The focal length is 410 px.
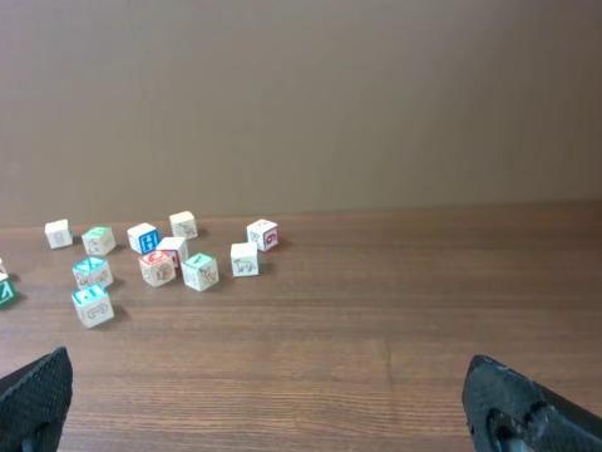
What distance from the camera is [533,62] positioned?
0.54 metres

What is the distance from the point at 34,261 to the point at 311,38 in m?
0.48

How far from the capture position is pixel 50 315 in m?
0.42

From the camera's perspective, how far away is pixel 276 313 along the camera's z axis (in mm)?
412

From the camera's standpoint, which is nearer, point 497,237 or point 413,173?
point 497,237

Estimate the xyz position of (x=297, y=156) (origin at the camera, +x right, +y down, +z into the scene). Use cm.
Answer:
(-0.6, -10.1, 59.5)

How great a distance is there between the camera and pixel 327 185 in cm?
61.5

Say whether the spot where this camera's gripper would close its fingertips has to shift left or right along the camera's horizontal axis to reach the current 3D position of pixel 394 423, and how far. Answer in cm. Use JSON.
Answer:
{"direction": "right", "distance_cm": 7.4}

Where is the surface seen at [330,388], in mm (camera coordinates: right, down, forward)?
(23, 129, 325)

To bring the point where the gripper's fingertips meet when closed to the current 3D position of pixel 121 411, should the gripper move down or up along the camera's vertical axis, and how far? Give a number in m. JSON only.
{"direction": "down", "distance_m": 0.111}

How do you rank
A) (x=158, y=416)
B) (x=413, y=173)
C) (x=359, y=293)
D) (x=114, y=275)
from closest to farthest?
(x=158, y=416)
(x=359, y=293)
(x=114, y=275)
(x=413, y=173)

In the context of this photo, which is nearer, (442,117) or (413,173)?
(442,117)

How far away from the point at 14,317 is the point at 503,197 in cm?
66.2

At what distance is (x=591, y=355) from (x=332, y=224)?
12.82 inches

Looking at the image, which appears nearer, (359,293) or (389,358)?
(389,358)

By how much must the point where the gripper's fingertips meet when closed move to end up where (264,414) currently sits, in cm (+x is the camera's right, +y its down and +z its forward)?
(-2.0, 10.7, 21.0)

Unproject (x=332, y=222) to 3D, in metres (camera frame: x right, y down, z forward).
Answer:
(0.045, -0.005, 0.593)

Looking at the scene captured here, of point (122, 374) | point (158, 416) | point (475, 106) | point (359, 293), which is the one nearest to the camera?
point (158, 416)

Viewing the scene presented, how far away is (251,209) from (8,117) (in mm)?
386

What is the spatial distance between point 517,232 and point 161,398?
1.526ft

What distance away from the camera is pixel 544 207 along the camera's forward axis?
0.60 metres

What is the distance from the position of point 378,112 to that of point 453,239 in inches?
7.72

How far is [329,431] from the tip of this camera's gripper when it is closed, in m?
0.23

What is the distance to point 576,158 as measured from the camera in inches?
23.53

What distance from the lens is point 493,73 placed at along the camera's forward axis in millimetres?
545

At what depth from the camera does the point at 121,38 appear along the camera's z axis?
51.8 centimetres

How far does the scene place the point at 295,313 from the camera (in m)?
0.41
